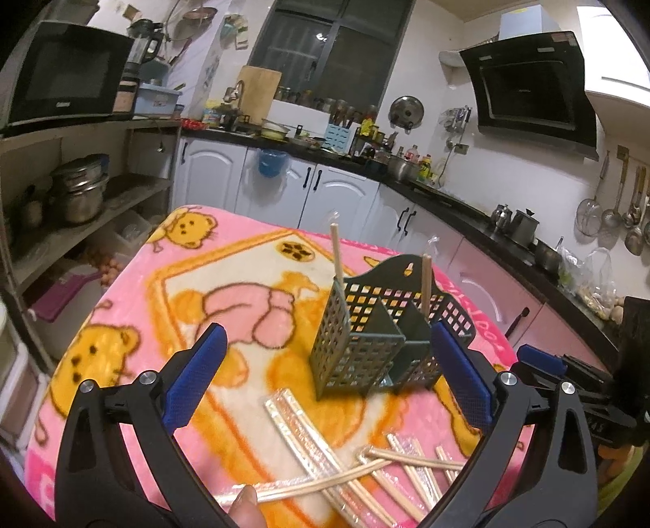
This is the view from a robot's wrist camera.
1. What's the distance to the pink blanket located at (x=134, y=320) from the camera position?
0.25 meters or so.
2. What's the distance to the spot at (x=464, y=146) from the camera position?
1.48 meters or so.
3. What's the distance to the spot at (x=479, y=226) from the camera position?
0.82 meters or so.
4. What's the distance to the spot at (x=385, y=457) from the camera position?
0.19 meters or so.
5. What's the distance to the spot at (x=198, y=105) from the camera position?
1.38 meters or so.
